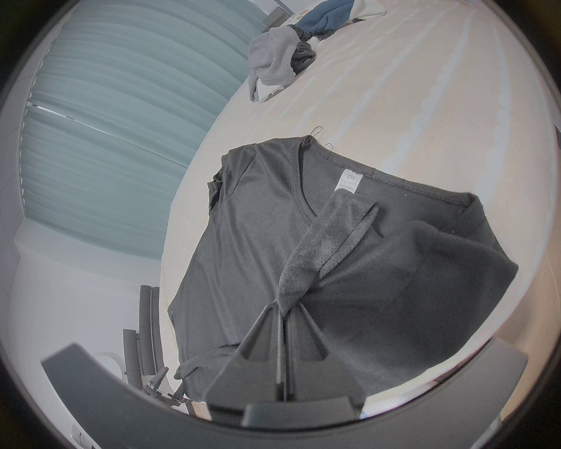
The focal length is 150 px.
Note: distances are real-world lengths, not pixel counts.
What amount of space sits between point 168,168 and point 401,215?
5.969ft

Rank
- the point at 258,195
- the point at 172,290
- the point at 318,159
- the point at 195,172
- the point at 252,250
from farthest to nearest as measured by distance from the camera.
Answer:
the point at 195,172, the point at 172,290, the point at 258,195, the point at 252,250, the point at 318,159

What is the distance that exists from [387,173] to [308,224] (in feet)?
0.278

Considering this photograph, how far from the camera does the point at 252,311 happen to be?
0.167 m

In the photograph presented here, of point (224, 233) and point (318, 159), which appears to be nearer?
point (318, 159)

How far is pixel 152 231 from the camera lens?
1.683 m

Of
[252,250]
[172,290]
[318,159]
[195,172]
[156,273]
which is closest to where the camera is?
[318,159]

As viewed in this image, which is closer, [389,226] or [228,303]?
[389,226]

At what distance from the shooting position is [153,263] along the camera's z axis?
1891 millimetres

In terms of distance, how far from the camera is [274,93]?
31.7cm

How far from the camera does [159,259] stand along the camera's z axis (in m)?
2.010

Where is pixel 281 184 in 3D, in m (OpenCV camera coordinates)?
(0.002, -0.051, 0.189)

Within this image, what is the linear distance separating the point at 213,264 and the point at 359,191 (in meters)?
0.258

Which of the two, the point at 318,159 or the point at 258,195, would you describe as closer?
the point at 318,159

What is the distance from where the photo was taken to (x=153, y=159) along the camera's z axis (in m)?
1.156

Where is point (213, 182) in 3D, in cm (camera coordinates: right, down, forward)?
(-15.5, -9.7, 32.8)

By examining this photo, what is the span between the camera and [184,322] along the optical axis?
30.8 centimetres

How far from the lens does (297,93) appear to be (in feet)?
0.804

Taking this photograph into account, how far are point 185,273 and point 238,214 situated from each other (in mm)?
269

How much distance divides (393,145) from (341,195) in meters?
0.073

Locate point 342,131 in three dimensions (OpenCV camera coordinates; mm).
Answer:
(73, -109, 153)

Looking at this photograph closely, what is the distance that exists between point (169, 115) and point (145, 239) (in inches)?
65.19

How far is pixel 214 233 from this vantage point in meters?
0.287
